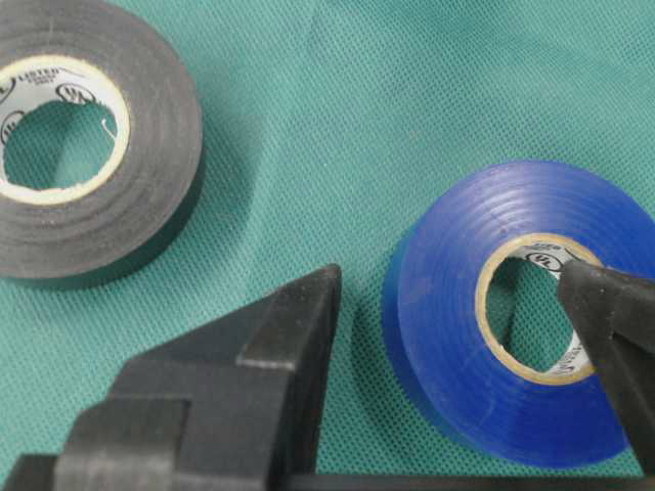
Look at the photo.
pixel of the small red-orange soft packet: small red-orange soft packet not visible
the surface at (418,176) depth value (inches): 7.1
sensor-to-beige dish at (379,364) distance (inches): not in the image
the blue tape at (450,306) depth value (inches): 6.0
